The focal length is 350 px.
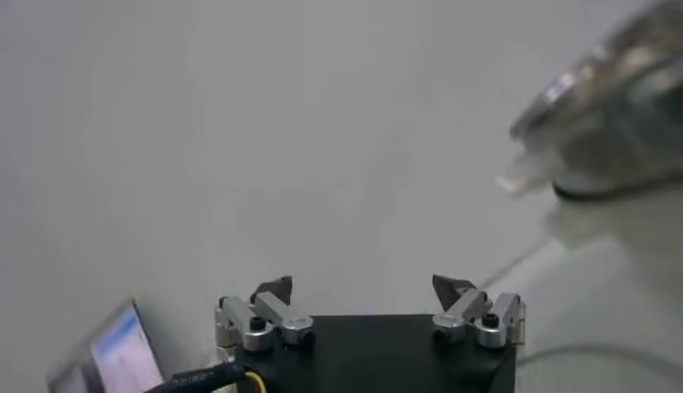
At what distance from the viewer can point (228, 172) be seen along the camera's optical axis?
0.73 metres

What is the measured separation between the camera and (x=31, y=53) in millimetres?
804

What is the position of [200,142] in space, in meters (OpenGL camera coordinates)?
(-0.305, 0.120, -0.735)

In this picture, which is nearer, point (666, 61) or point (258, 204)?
point (666, 61)

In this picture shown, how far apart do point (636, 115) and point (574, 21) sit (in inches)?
19.41

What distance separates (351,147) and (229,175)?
262 mm

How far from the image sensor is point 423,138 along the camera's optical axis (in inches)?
25.30

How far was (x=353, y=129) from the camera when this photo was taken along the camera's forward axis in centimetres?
66.6

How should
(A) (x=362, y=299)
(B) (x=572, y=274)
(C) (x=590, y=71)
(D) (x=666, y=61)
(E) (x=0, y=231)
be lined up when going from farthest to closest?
(E) (x=0, y=231) > (A) (x=362, y=299) > (B) (x=572, y=274) > (C) (x=590, y=71) > (D) (x=666, y=61)

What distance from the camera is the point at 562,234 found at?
303 mm

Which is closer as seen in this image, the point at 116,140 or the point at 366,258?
the point at 366,258

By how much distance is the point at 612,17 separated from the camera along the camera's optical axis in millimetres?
567

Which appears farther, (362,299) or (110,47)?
(110,47)

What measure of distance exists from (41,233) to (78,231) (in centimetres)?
11.3

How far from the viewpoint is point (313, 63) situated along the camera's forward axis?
67.1 centimetres

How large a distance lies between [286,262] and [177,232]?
25.7 centimetres

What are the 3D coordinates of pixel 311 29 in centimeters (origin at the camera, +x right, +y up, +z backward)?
(-6.5, 32.5, -66.7)

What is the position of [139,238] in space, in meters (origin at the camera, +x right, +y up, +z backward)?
(-0.465, -0.088, -0.788)

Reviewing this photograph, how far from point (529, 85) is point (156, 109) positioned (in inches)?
29.14

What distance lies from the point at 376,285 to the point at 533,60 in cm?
49.1

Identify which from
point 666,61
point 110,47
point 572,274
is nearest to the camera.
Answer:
point 666,61

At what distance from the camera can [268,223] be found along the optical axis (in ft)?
2.36

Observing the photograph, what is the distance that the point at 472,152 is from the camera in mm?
630
